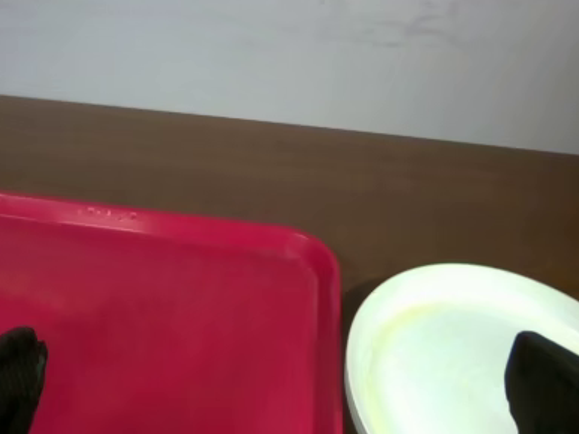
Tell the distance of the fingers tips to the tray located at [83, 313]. 26.4 cm
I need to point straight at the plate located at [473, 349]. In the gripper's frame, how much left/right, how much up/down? right by 12.8 cm; down by 16.0 cm
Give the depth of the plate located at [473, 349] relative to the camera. 31.1 cm
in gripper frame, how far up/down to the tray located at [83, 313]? down by 14.5 cm
